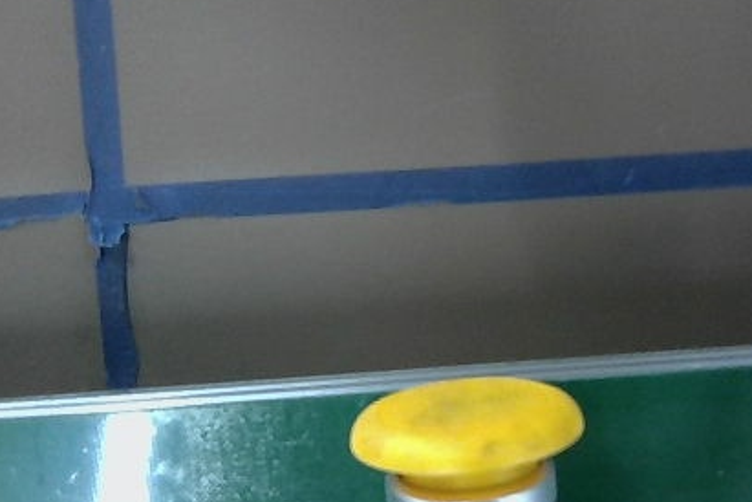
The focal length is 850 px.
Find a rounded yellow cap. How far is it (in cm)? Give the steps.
Location: (474, 436)
Endpoints: (350, 437), (577, 437)
Apparent size = 577 − 350 = 227 px
True size ≈ 4.0 cm
Depth = focal length × true size ÷ apparent size = 850 × 4.0 ÷ 227 = 15.0 cm
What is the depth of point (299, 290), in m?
0.24
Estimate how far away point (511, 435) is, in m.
0.14
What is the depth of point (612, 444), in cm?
17.2
